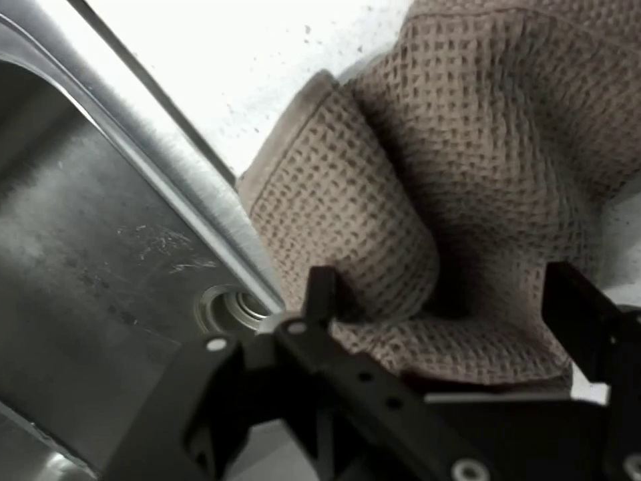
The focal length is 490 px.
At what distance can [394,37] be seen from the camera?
179 mm

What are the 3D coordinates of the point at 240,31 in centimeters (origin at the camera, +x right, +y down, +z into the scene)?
(-3.2, -8.3, 19.5)

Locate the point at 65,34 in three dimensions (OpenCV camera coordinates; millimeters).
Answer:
(-111, -90, 220)

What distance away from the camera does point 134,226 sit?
1.570 ft

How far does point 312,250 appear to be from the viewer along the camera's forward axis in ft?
0.54

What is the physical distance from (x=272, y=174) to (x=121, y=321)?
47.5 cm

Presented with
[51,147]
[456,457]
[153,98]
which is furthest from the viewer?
[51,147]

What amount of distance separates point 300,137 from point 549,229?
8.8cm

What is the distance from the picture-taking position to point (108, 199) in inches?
18.27

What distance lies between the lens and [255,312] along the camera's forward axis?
1.760 ft

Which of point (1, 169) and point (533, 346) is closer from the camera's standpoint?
point (533, 346)

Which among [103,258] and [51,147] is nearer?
[51,147]

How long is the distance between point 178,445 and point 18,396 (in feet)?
1.71

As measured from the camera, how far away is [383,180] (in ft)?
0.50

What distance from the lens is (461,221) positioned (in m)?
0.17

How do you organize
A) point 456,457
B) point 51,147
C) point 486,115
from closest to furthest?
1. point 456,457
2. point 486,115
3. point 51,147

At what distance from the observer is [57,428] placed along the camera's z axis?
20.54 inches

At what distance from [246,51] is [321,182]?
0.08 metres

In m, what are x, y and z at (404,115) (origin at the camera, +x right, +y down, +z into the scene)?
(0.028, -0.041, 0.158)

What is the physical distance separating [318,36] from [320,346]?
0.13 metres

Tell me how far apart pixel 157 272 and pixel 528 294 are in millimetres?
418

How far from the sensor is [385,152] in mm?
169

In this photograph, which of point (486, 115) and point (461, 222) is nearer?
point (486, 115)
